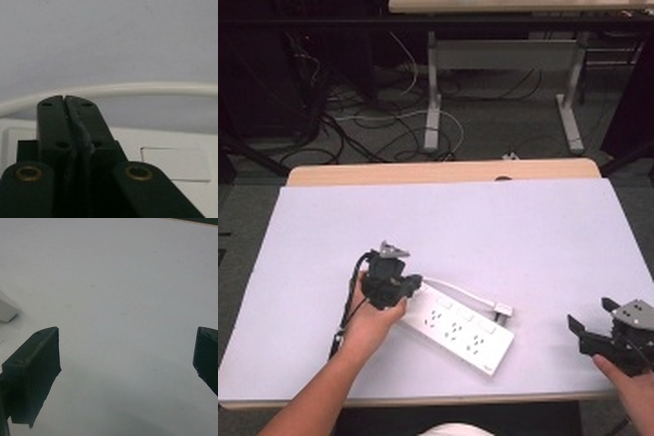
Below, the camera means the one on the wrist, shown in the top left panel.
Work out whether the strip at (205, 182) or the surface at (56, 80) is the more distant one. the surface at (56, 80)
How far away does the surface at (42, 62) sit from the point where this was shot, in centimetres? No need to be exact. ~18 centimetres
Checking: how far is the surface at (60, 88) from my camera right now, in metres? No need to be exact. ~0.17 metres
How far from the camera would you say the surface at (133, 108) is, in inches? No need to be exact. ~7 inches
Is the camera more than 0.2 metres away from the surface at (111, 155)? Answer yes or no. no
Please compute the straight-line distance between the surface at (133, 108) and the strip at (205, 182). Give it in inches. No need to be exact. ~2 inches
